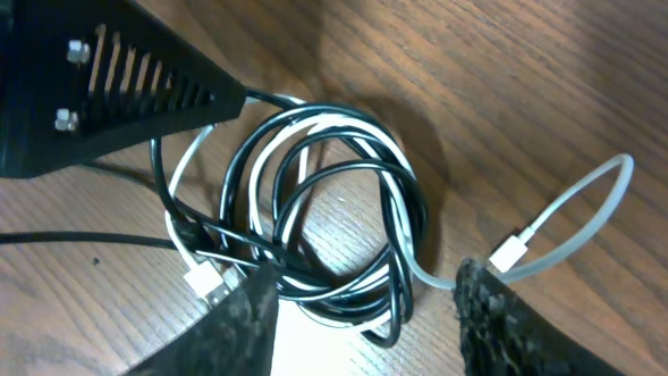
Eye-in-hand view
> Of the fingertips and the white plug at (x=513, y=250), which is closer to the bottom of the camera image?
The fingertips are closer to the bottom edge than the white plug at (x=513, y=250).
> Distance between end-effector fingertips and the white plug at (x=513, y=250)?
Roughly 11.2 centimeters.
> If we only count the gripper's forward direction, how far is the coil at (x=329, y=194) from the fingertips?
10.1 centimeters more.
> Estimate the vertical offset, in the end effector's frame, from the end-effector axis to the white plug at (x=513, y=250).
Shift 3.8 centimeters down.
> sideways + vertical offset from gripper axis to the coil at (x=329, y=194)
Move 1.7 centimeters to the left and 2.2 centimeters down.
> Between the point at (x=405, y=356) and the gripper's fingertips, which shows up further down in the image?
The point at (x=405, y=356) is further down in the image.
